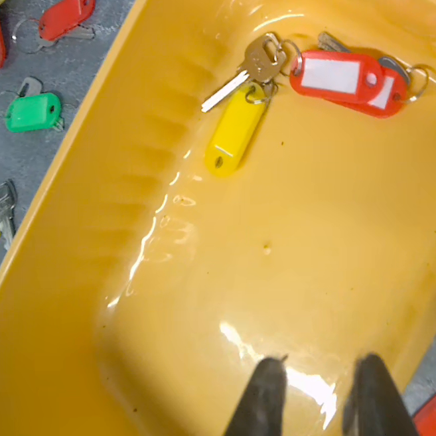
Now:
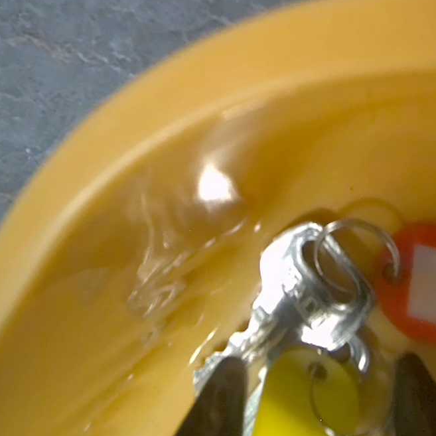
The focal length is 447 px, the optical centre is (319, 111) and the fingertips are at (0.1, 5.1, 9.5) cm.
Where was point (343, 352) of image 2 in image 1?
[264, 84]
